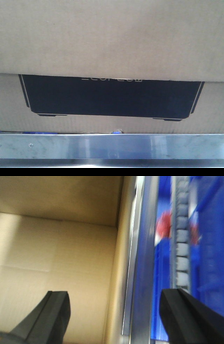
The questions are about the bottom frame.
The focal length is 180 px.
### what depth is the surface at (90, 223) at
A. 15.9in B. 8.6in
A

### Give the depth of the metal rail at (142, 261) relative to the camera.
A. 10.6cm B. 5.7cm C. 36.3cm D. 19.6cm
C

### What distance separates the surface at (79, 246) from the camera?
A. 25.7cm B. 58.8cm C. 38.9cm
C

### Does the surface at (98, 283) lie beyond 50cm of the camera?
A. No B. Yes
A

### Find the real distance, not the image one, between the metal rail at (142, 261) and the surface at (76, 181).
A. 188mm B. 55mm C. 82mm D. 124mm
A

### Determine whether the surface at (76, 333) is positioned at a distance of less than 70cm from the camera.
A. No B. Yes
B

